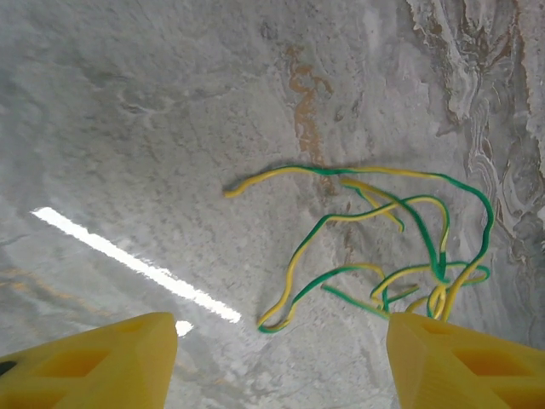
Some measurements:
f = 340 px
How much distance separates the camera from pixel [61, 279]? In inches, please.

5.2

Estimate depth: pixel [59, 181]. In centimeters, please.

12.1

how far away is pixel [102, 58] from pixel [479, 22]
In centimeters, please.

17.2

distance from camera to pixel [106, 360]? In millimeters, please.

65

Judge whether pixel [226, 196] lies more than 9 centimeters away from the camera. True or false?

True.

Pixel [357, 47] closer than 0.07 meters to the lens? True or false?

False.

